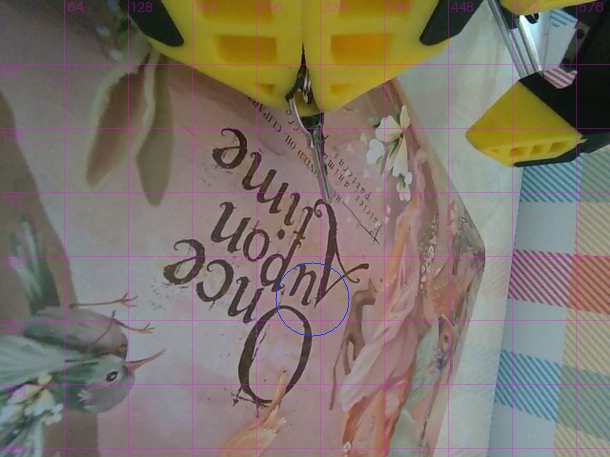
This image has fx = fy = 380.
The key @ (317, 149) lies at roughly 102 mm from the camera.
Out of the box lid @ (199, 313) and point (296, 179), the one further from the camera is point (296, 179).
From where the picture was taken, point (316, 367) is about 114 mm away.
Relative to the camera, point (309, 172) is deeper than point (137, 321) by 36 mm.
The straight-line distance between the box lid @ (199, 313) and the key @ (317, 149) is 52 mm.
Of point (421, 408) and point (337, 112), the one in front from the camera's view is point (337, 112).
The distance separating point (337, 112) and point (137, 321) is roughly 82 mm.
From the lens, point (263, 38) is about 72 mm away.
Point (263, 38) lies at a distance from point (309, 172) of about 43 mm.
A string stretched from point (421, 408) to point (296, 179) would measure 129 mm.
